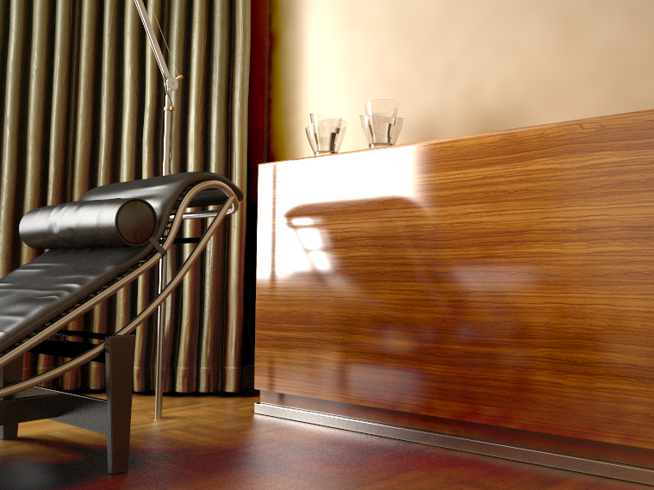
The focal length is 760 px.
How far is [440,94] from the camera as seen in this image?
279 cm

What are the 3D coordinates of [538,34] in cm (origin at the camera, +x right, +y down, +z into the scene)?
(72, -72, 250)

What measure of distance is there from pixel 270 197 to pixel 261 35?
1.07 metres

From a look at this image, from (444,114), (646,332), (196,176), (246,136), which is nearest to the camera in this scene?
(646,332)

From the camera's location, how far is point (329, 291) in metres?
2.55

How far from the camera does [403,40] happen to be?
2917mm

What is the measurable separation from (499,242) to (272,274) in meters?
0.94

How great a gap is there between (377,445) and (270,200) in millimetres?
960

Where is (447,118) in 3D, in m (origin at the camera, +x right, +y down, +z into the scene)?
(0.45, -0.47, 2.76)

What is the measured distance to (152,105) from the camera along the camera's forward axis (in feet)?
10.7

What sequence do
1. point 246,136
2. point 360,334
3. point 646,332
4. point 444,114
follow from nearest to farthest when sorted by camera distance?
1. point 646,332
2. point 360,334
3. point 444,114
4. point 246,136

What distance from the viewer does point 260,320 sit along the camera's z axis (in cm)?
278

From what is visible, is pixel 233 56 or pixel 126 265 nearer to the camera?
pixel 126 265

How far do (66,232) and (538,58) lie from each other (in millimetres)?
1595

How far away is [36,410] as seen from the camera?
217 centimetres

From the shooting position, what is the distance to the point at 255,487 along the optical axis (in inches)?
72.9

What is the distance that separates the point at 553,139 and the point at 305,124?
4.91ft

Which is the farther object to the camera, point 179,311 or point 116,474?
point 179,311

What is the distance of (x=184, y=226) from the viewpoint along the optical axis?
322 centimetres

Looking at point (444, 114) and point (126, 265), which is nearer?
point (126, 265)

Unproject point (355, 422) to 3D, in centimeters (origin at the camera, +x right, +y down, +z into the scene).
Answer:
(9, 56, 247)

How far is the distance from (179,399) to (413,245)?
4.34ft

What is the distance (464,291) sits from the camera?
2176 mm
